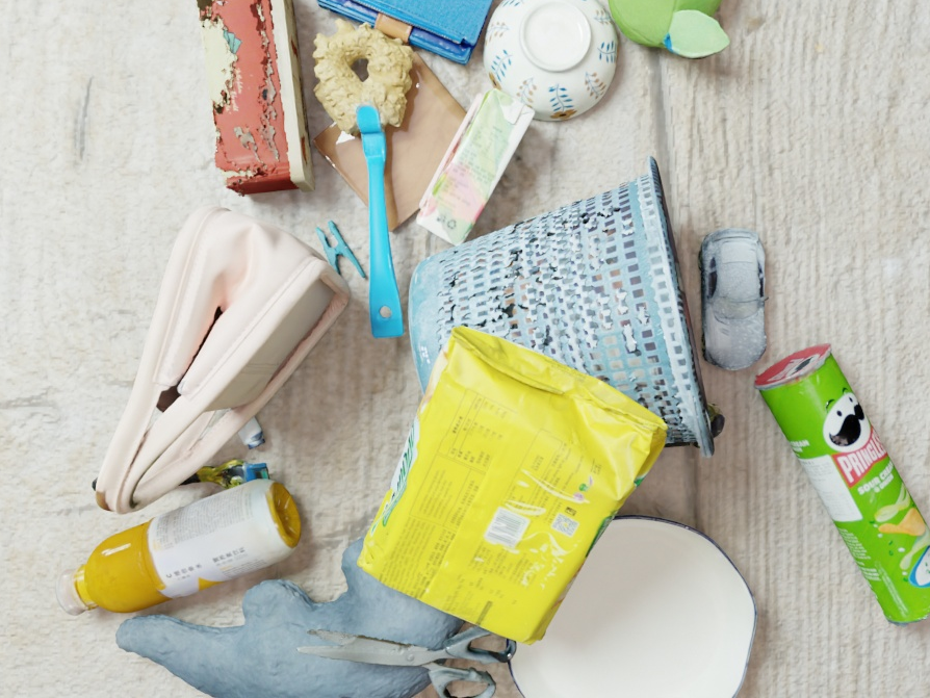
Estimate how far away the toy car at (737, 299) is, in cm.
80.6
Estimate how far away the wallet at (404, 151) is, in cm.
78.9
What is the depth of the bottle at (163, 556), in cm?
75.7
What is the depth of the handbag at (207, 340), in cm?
69.2
